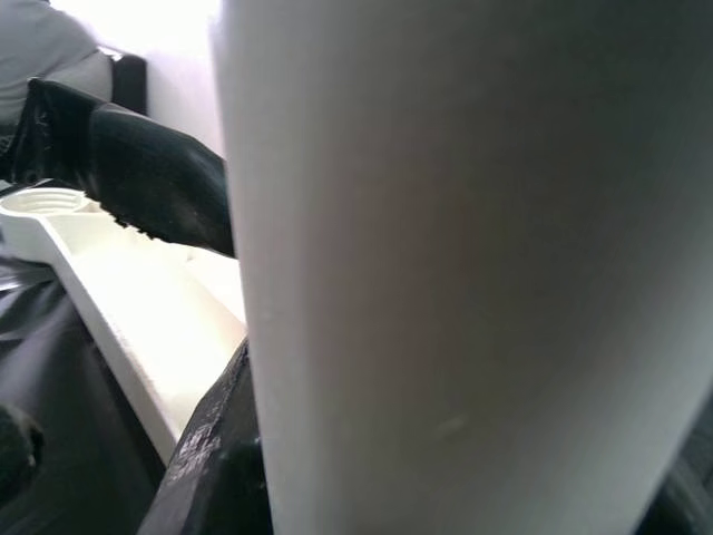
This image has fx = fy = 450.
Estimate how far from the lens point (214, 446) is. 6.1cm
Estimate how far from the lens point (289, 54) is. 4.5cm
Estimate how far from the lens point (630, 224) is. 4.5cm
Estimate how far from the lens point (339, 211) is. 4.8cm
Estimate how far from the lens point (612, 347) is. 5.0cm
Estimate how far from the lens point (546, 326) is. 4.8cm
